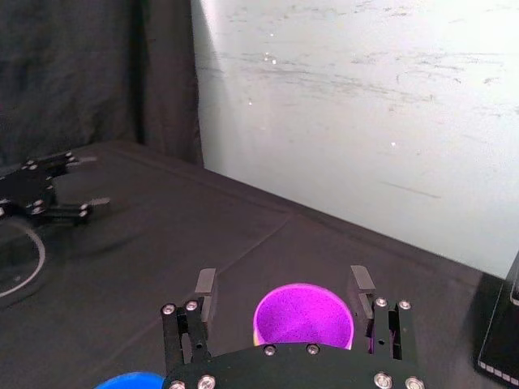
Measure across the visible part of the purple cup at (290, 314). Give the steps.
Real size ≈ 6.3 cm
Endpoints: (255, 313), (351, 317)
Size in the image = √((351 - 255)² + (317 - 313)²) = 96 px
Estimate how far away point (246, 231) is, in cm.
45.8
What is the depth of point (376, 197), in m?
0.715
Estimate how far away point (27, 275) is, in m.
0.380
